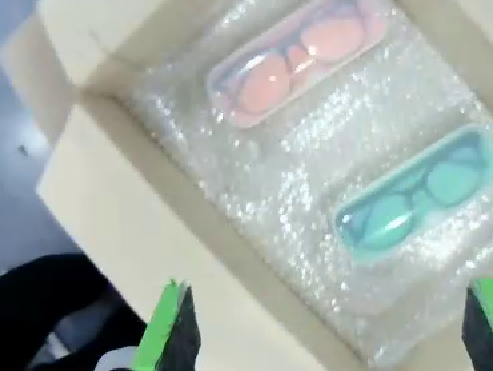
Prompt: To pick up the pink case seen at [341, 23], how wide is it across? Reply in plain English.
Response: It's about 63 mm across.

Prompt: How far away from the viewer does the pink case seen at [341, 23] sit? Reply in plain English.
Response: 416 mm from the camera.

Prompt: How long is the pink case seen at [341, 23] in actual size? Reply in plain English.
Response: It's about 171 mm long.

